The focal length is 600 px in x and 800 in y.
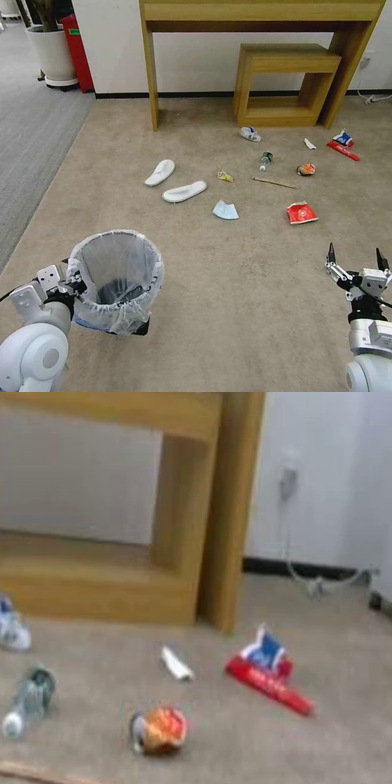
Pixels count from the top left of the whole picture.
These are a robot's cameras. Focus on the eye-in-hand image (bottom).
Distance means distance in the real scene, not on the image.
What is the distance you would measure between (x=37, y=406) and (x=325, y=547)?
1424 mm

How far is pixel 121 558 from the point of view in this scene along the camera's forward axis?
5.794 ft

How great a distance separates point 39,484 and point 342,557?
1.271 meters

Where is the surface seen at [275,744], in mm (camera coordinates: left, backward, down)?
(-154, -1142, 231)

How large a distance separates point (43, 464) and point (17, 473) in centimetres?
8.9

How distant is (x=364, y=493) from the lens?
2503 mm

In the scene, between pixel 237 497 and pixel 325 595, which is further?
pixel 325 595

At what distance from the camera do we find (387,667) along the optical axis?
1698 millimetres

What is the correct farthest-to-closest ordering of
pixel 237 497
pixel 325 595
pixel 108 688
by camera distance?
pixel 325 595
pixel 237 497
pixel 108 688

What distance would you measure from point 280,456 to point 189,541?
82.9 cm

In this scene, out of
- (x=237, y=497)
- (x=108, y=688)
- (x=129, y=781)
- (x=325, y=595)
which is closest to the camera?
(x=129, y=781)

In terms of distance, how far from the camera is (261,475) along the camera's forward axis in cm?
232.4

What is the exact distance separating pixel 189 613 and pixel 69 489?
0.666 metres

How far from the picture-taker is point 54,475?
2018mm

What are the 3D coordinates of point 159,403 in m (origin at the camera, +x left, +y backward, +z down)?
(0.095, -1.507, -0.343)

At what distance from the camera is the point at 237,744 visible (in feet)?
3.640

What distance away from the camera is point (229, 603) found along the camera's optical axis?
1636 mm

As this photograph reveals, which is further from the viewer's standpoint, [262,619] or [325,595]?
[325,595]

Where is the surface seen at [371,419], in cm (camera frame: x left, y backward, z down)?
(-69.4, -244.9, -49.5)

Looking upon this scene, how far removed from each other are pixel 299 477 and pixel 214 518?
2.586 ft

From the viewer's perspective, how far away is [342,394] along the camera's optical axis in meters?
2.383

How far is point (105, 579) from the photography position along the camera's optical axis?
1.531 meters
